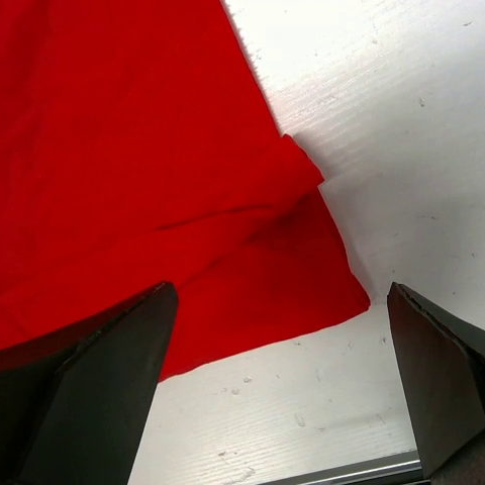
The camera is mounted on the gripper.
If the end effector travels 18 cm straight along where it's pointed, does it stop short of the cloth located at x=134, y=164? (Y/N)
N
quick check: the cloth left or right of the tool tip
left
